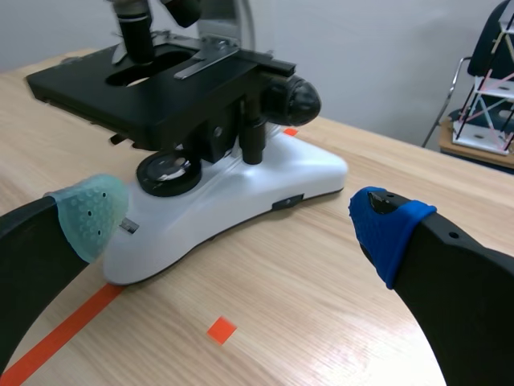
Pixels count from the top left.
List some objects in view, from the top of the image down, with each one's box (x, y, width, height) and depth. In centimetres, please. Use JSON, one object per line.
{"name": "black chair", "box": [422, 0, 92, 147], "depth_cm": 97.8}
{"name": "black and white microscope", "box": [27, 0, 321, 285], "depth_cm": 22.5}
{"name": "white rack", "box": [452, 2, 62, 154], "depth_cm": 101.9}

